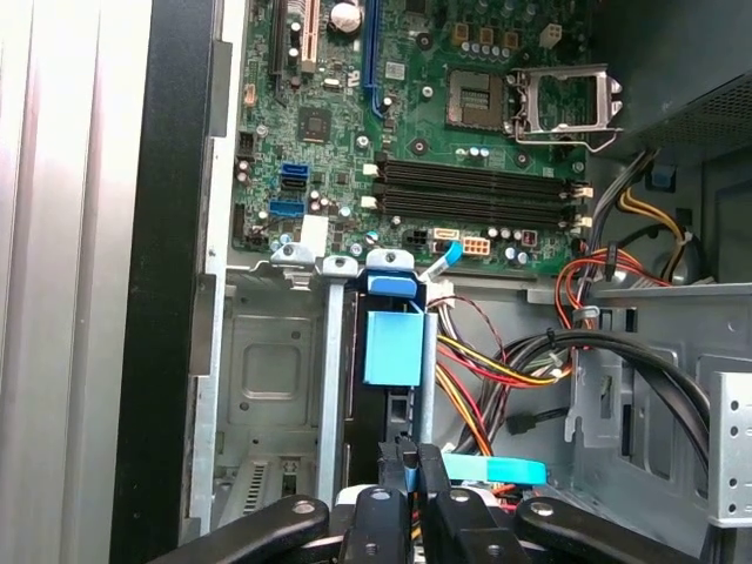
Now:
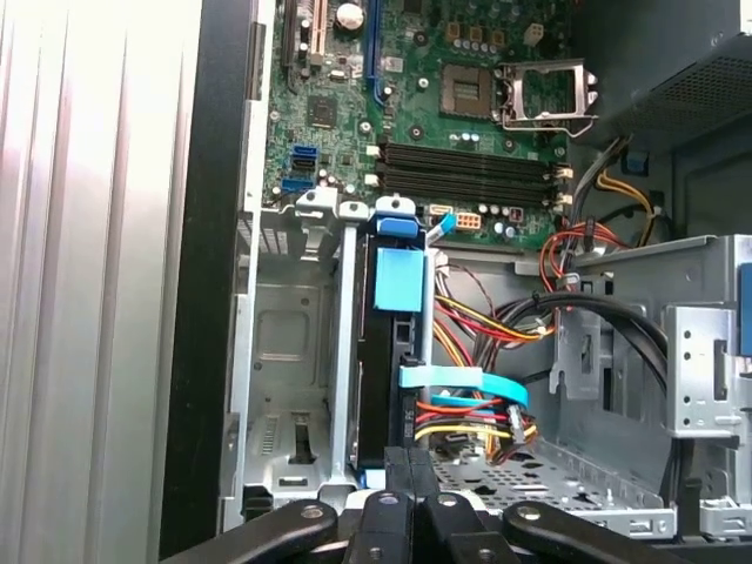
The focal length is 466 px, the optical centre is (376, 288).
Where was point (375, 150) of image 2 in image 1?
[373, 169]
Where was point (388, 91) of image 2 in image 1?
[388, 101]
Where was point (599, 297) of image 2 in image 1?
[623, 339]
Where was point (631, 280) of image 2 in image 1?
[660, 320]
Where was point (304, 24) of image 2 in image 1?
[295, 27]
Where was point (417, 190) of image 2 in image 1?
[420, 212]
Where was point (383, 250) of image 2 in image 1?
[375, 314]
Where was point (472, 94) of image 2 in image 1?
[482, 103]
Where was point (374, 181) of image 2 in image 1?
[371, 204]
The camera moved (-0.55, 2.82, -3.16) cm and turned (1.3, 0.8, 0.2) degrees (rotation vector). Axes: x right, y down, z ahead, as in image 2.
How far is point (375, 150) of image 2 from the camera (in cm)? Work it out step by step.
In image 1: (373, 169)
Lens distortion: small
Corrected for the turn = (373, 169) rotated by (-1.3, -0.8, -0.2) degrees = (366, 180)
Shift in y = 180 - 150 = 30 px
Pixels from centre = 180 - 288 = -108 px
Depth = (focal length * move down - pixels from centre * move ahead) / shift = (466 * 2.82 - (-108) * (-3.16)) / 30 = (1314.12 - 341.28) / 30 = 972.84 / 30 = 32.4 cm
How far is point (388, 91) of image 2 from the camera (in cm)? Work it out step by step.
In image 1: (388, 101)
Lens distortion: small
Corrected for the turn = (388, 101) rotated by (-1.3, -0.8, -0.2) degrees = (381, 113)
Shift in y = 113 - 91 = 22 px
Pixels from centre = 113 - 288 = -175 px
Depth = (focal length * move down - pixels from centre * move ahead) / shift = (466 * 2.82 - (-175) * (-3.16)) / 22 = (1314.12 - 553) / 22 = 761.12 / 22 = 34.6 cm
